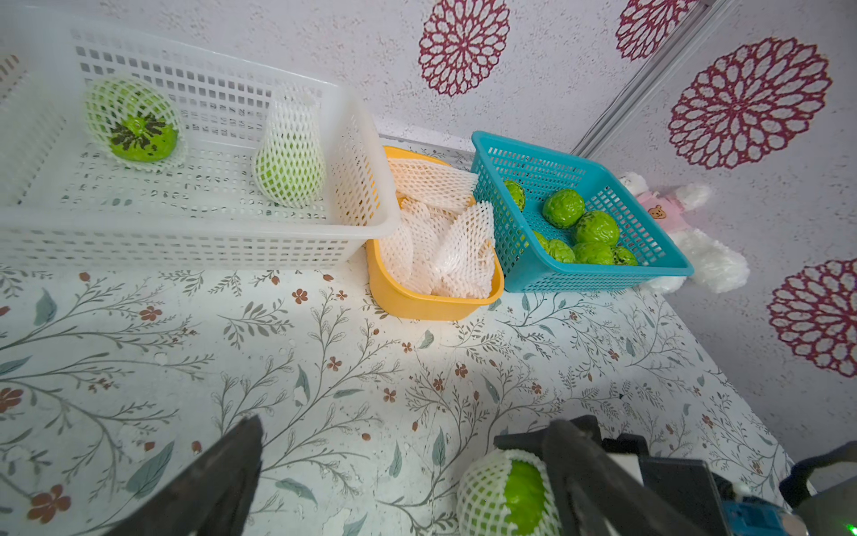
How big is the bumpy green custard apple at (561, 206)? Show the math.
True size ≈ 6.5 cm
Opposite edges: (551, 196), (576, 221)
Apparent size = √((576 − 551)² + (221 − 196)²) = 35 px
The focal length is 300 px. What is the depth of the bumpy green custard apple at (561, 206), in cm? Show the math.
Depth = focal length × true size / apparent size = 300 × 6.5 / 35 = 55.7 cm
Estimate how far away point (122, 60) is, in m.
0.33
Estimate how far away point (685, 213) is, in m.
0.62
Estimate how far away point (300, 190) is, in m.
0.34
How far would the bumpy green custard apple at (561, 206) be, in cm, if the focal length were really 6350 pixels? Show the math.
Depth = focal length × true size / apparent size = 6350 × 6.5 / 35 = 1179.3 cm
